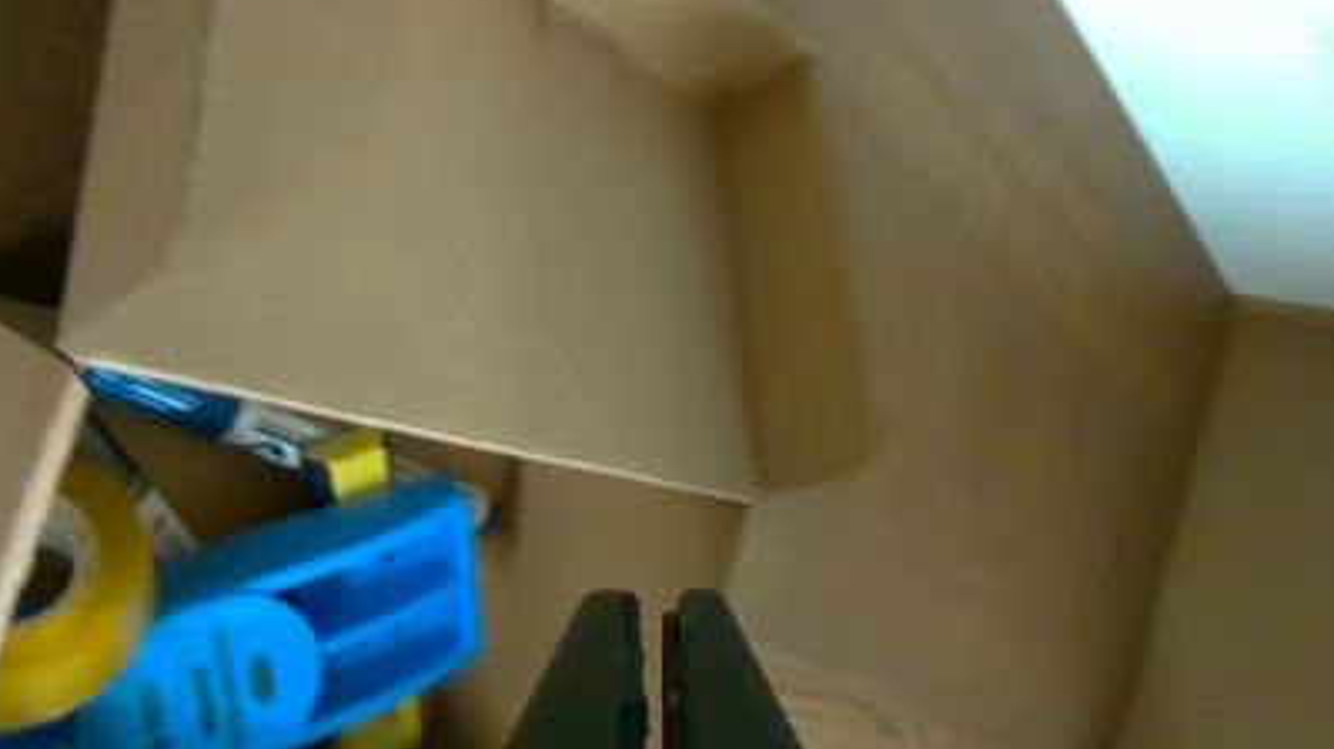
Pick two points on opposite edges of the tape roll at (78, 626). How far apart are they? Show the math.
True size ≈ 4.9 cm
Opposite edges: (42, 724), (126, 491)
Size in the image = sqrt((126 - 42)^2 + (724 - 491)^2) = 248 px
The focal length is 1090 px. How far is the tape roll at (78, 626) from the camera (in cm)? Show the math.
Distance from the camera = focal length * true size / size in the image = 1090 * 4.9 / 248 = 21.5 cm
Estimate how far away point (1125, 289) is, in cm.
76.3
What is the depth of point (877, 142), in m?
0.503
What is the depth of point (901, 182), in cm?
52.3
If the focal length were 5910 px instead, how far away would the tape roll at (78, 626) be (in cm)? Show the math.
Distance from the camera = focal length * true size / size in the image = 5910 * 4.9 / 248 = 116.8 cm
